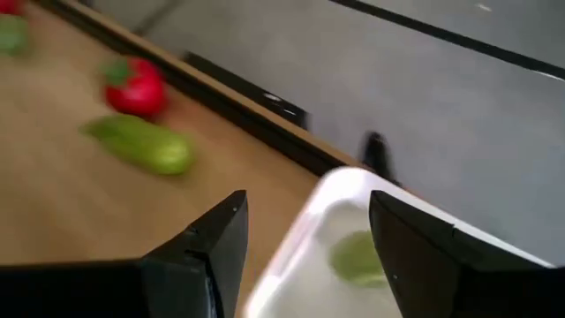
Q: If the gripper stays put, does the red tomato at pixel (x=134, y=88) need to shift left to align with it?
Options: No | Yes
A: No
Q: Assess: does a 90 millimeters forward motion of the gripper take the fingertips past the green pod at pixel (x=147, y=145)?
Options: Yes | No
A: No
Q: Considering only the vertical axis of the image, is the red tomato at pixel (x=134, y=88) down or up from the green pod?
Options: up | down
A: up
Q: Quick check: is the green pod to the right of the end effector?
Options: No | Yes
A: No
